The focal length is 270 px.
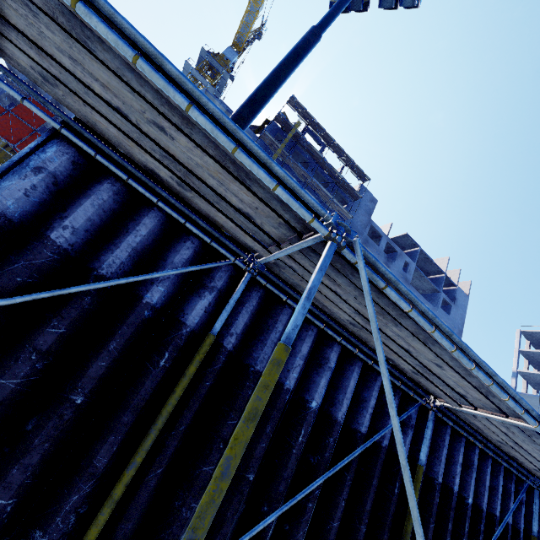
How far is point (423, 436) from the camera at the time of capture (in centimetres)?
441

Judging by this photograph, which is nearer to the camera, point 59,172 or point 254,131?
point 59,172

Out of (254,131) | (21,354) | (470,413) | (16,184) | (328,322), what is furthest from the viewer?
(254,131)

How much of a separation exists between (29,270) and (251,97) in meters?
4.35

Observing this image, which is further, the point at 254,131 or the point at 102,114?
the point at 254,131

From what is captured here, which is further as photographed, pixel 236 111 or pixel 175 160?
pixel 236 111

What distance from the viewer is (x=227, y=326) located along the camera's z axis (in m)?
3.23

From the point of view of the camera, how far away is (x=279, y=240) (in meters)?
2.75

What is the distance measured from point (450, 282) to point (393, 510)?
56.3 meters

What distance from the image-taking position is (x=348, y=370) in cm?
404

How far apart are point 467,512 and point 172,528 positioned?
17.1ft

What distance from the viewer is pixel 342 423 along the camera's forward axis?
12.3ft

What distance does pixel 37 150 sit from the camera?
269 centimetres

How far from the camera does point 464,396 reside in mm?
3916

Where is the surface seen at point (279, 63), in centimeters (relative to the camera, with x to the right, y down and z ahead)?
(19, -411, 538)

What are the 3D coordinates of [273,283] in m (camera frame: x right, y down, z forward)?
(0.05, 0.18, 3.74)

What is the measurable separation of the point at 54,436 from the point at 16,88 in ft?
202

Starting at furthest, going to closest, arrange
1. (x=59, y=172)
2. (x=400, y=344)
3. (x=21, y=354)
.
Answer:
(x=400, y=344) → (x=59, y=172) → (x=21, y=354)

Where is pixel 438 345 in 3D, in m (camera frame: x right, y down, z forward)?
(1.85, 0.83, 2.97)

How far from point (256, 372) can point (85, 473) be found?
5.90 ft

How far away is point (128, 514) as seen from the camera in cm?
246

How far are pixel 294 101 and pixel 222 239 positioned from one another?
130 ft

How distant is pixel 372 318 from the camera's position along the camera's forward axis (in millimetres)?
2014
